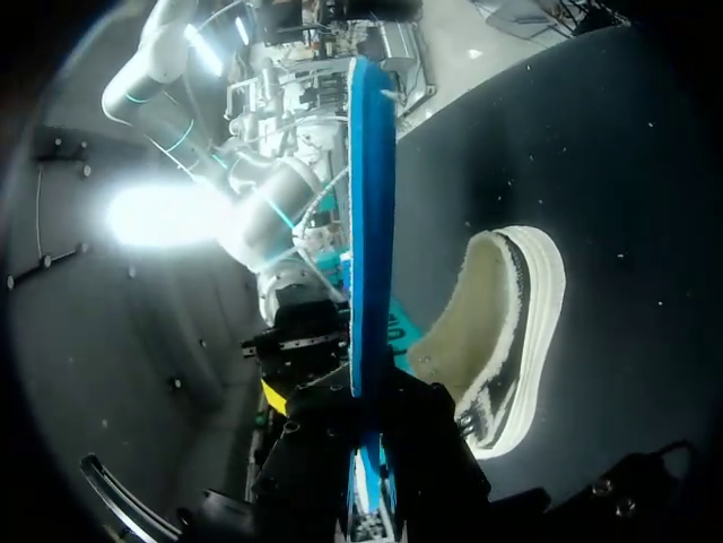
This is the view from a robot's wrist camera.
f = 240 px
distance camera point column 198, row 256
Tell me briefly. Answer: About 3.28 meters from the camera.
distance camera point column 531, row 354
Tell me briefly. Answer: About 0.14 meters from the camera.
distance camera point column 238, row 120
Tell me briefly. Answer: About 0.98 meters from the camera.
distance camera point column 192, row 336
Tell me briefly. Answer: About 2.85 meters from the camera.
distance camera point column 206, row 258
Tell me briefly. Answer: About 3.51 meters from the camera.
distance camera point column 231, row 421
Tell me briefly. Answer: About 2.86 meters from the camera.
